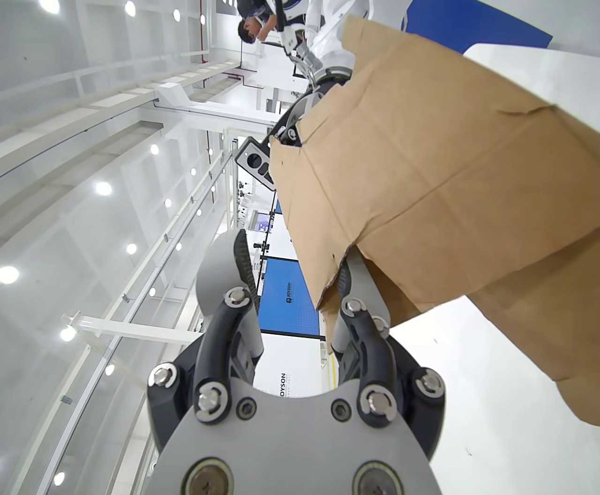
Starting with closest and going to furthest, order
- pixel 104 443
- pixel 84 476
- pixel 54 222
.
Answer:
pixel 54 222 → pixel 84 476 → pixel 104 443

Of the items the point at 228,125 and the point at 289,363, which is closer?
the point at 289,363

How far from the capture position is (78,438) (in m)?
3.289

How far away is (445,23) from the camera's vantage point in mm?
617

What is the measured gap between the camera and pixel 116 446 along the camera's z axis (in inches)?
161.28

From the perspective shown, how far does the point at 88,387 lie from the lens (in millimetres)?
2925

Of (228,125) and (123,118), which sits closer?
(123,118)

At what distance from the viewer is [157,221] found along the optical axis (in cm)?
517.4

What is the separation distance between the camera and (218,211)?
23.845 feet

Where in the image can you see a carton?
(422, 164)

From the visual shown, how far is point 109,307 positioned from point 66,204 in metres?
1.874

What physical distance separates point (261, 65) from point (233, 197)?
14.948 ft

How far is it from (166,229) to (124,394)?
3.581 meters

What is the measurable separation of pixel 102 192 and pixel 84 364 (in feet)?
9.199

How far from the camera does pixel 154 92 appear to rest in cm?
449.5

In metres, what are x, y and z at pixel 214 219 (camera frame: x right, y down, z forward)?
(-2.482, -1.086, 7.157)

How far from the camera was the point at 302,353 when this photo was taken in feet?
9.609

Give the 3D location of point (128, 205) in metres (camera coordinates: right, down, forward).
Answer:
(-3.221, -0.947, 4.303)
